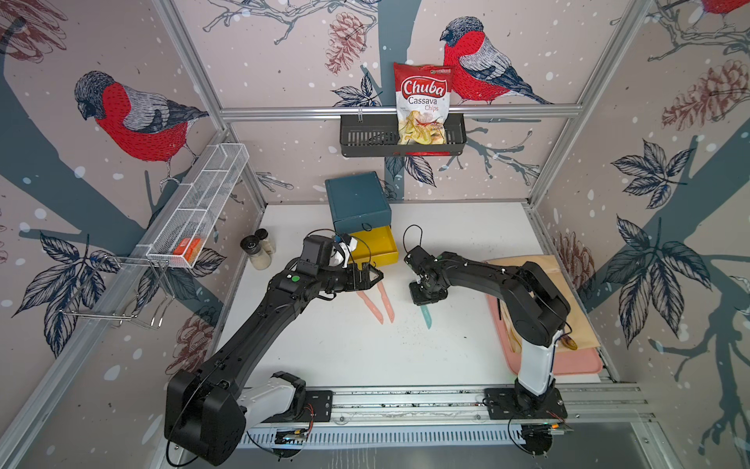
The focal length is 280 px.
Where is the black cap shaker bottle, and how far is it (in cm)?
(259, 260), 98.5 cm
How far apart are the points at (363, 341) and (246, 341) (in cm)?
46.5
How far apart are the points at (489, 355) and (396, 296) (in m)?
0.330
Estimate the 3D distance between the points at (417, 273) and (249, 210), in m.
0.788
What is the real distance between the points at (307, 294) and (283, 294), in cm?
4.7
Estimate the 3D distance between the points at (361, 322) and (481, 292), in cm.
43.7
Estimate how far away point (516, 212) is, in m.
1.209
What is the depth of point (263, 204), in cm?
124.7
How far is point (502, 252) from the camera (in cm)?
106.3
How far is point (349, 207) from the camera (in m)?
0.907
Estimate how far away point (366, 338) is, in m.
0.867
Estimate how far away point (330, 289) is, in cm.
66.7
